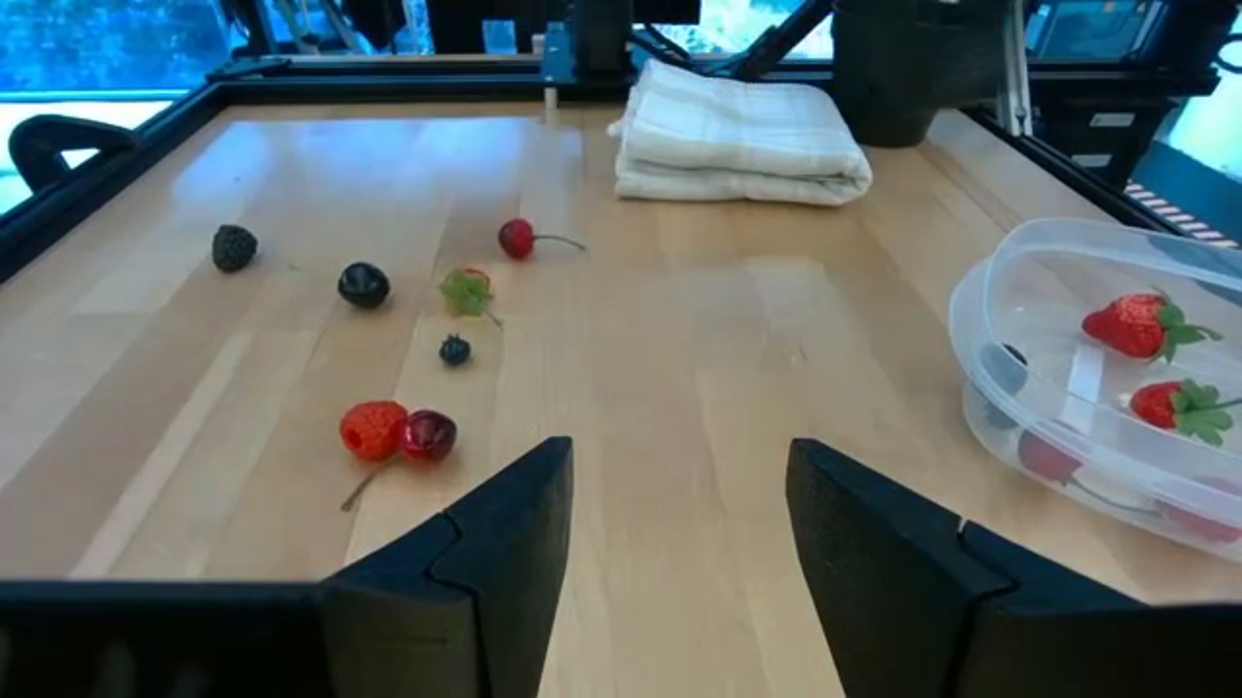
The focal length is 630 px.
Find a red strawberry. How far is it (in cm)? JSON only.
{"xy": [1140, 326], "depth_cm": 30.0}
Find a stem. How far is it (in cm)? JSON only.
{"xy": [356, 495], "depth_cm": 24.2}
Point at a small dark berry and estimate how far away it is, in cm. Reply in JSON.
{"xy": [455, 348], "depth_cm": 30.0}
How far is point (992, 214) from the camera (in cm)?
44.0
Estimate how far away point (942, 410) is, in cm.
28.6
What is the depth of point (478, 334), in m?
0.32
